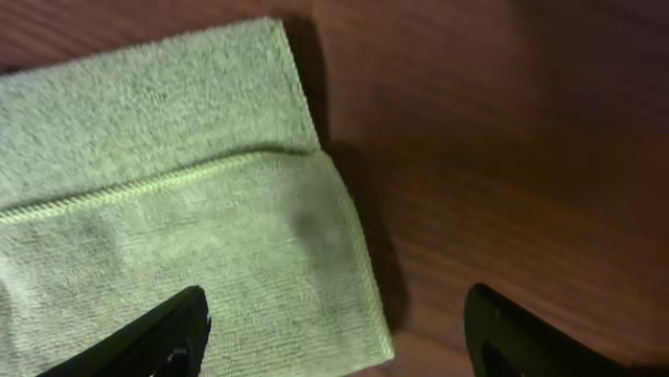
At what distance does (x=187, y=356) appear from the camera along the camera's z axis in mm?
83

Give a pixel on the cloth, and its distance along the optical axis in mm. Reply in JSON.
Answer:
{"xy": [158, 178], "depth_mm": 144}

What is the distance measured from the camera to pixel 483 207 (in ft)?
0.48

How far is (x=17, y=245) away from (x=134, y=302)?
0.06 metres

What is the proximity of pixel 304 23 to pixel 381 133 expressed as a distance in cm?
5.6

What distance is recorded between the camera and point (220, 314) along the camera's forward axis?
15.0 centimetres

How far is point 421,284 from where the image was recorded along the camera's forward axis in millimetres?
148

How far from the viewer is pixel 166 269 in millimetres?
150

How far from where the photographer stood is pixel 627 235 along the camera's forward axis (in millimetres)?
145

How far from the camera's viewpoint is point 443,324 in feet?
0.49

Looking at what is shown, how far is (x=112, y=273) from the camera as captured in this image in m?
0.15

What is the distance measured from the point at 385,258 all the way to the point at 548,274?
71 mm

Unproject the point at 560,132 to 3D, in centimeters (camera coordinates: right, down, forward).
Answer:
(9.7, -2.3, 14.3)

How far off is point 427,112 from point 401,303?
0.08 m

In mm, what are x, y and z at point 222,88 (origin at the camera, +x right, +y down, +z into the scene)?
(-45, -40, 138)

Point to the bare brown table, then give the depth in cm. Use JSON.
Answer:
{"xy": [502, 137], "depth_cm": 14.3}
